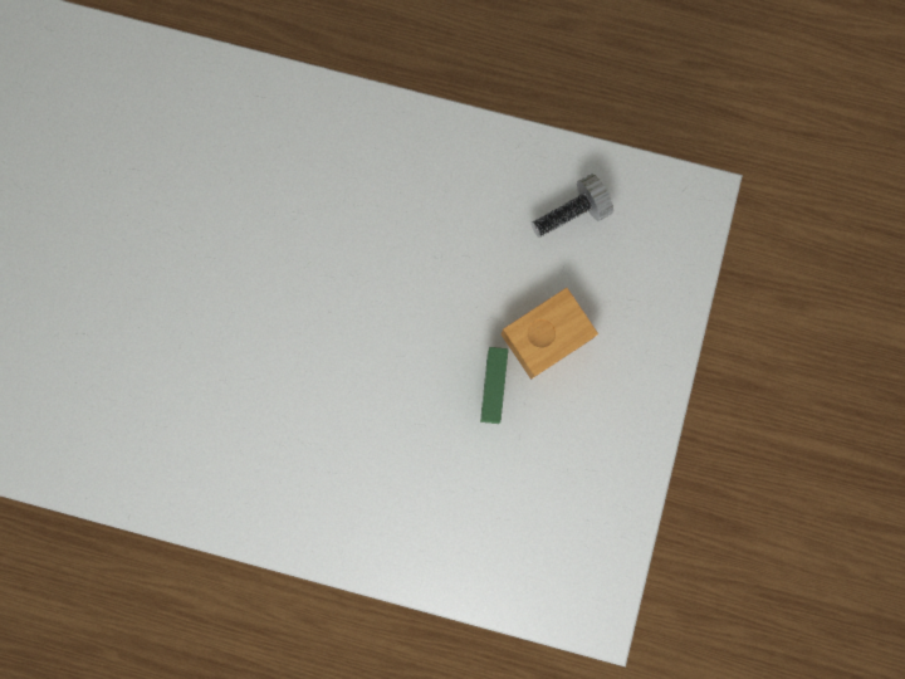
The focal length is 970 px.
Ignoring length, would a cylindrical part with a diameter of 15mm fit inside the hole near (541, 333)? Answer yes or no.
yes
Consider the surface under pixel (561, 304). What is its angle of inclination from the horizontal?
0°
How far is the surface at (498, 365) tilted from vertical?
90°
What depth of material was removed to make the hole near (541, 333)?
6mm
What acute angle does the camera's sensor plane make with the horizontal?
7°
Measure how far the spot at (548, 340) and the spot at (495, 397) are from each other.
81mm
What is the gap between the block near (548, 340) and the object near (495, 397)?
7mm
